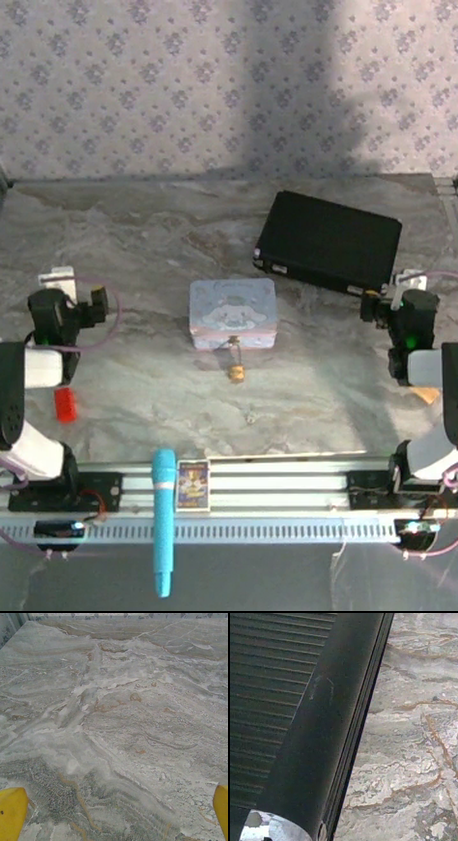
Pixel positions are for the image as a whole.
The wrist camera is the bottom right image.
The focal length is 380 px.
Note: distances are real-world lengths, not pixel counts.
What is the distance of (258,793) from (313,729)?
2.6 centimetres

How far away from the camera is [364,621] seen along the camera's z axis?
0.150m

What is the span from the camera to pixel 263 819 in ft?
0.303

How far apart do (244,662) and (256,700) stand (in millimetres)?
19

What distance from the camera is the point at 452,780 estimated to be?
175mm

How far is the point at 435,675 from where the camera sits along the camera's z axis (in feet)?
0.733

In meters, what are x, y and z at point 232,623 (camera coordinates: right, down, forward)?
(-0.041, -0.038, 0.142)

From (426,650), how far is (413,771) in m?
0.094

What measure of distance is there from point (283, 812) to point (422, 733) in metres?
0.116

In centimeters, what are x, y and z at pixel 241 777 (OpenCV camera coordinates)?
(-2.7, 1.3, 9.9)

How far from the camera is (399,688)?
0.707ft

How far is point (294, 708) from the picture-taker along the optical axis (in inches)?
4.54

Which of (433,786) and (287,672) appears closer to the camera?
(287,672)

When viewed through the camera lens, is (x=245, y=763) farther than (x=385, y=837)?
No

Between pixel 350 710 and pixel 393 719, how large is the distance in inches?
3.04

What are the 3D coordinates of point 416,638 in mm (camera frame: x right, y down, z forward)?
(47, -57, 246)

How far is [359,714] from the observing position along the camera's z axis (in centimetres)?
15.1

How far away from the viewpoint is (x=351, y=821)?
0.161 metres

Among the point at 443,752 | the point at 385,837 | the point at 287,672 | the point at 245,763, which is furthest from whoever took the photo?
the point at 443,752

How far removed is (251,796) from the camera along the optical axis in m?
0.095

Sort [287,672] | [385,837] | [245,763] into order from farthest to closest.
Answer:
[385,837] → [287,672] → [245,763]

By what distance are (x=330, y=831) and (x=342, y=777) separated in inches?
0.77
